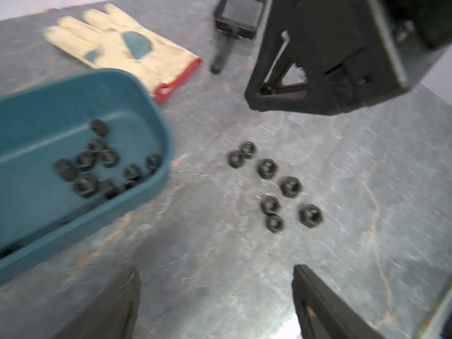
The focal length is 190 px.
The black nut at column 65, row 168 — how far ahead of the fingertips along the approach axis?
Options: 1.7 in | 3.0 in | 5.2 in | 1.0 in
5.2 in
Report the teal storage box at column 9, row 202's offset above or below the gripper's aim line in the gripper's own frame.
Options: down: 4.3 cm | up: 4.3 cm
down: 4.3 cm
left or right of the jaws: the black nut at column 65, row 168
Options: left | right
left
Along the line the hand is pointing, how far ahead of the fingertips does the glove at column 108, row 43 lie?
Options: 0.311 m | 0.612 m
0.311 m
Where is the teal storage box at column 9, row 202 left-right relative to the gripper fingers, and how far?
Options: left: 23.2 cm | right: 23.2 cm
left: 23.2 cm
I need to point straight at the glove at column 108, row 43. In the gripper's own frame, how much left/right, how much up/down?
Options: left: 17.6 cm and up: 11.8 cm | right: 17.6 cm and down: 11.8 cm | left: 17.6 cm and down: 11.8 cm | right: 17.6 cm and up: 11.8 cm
left: 17.6 cm and up: 11.8 cm
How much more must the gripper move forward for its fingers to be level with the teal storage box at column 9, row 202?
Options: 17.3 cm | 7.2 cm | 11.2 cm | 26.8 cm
11.2 cm
